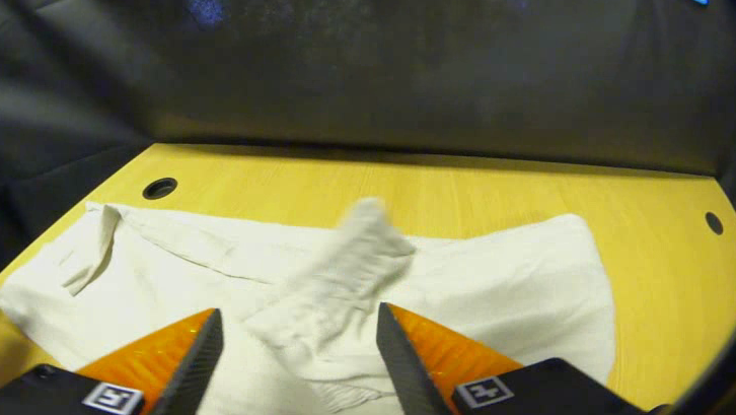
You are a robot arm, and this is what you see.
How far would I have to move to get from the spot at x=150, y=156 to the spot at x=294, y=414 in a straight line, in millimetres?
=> ~495 mm
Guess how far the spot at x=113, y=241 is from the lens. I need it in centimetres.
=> ~29.8 cm
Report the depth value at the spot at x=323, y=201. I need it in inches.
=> ~14.5 in
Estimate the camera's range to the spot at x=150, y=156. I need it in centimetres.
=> ~45.4 cm
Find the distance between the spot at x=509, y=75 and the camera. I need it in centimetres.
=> ~32.1 cm
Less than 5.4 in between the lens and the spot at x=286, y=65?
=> Nope
